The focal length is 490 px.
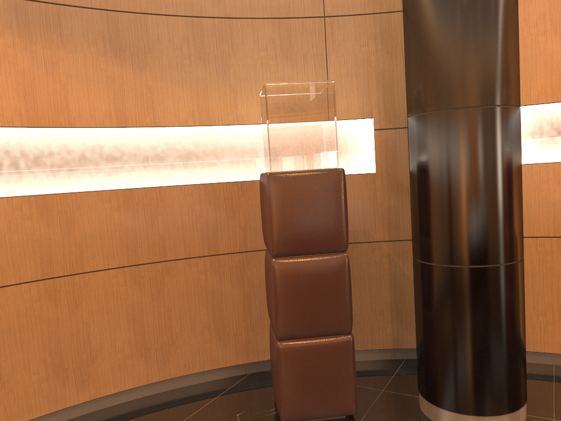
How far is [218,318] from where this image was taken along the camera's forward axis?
3.52 meters

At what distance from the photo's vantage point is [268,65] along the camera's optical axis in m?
3.50

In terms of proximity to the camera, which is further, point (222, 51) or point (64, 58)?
point (222, 51)

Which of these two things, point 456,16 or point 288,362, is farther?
point 288,362

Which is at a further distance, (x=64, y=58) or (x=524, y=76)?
(x=524, y=76)

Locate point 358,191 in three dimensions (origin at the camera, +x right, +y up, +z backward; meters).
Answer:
(0.58, 0.15, -3.62)

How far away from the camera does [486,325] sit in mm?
2608

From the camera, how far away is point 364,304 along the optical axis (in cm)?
369

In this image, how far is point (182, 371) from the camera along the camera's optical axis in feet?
11.3

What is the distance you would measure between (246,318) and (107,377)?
102 centimetres

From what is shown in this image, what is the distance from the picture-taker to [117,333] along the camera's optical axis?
127 inches

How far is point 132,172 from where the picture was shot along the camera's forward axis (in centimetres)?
323

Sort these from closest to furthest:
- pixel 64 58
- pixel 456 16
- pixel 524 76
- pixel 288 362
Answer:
1. pixel 456 16
2. pixel 288 362
3. pixel 64 58
4. pixel 524 76

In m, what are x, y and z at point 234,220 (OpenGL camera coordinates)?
(-0.33, -0.07, -3.51)

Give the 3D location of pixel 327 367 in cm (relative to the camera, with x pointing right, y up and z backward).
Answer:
(28, -91, -283)

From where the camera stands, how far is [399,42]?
138 inches

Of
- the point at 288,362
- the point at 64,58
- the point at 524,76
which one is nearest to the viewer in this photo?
the point at 288,362

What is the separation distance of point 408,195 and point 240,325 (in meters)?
1.57

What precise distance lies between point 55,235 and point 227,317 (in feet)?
4.26

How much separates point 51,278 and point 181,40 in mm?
1771

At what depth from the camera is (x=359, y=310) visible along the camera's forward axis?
3.69 meters

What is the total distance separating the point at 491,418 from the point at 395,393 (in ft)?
2.22

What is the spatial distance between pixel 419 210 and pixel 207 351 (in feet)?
5.97
